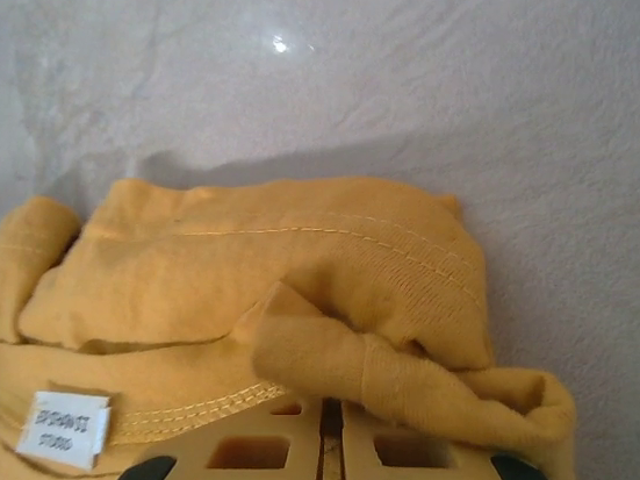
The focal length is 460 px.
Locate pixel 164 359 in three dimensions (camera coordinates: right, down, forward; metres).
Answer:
(-0.037, 0.028, 0.109)

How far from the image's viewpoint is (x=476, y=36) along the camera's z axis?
93mm

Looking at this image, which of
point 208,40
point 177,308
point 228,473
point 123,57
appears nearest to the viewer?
point 228,473

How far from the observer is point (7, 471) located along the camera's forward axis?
0.147m

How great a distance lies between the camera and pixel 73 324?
0.420ft

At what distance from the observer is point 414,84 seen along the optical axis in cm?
10.2

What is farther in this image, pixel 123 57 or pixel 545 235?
pixel 123 57

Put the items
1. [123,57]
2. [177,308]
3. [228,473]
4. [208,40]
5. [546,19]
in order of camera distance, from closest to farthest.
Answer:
[228,473] < [546,19] < [177,308] < [208,40] < [123,57]

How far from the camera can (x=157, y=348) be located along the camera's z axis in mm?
114

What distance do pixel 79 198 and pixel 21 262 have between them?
3.6cm

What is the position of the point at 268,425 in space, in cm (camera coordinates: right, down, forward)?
(-0.8, 3.0, 7.3)

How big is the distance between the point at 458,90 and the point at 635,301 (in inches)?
2.10

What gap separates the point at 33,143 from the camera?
0.212 meters

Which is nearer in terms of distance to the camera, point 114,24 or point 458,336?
point 458,336

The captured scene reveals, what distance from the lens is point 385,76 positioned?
106mm

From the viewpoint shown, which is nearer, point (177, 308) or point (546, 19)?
point (546, 19)

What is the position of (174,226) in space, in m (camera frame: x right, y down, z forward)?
(-0.038, -0.004, 0.122)

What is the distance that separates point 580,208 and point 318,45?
0.073m

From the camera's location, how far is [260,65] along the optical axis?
12.9 centimetres

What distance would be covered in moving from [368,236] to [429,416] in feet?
0.110

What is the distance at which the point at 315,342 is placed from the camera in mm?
78
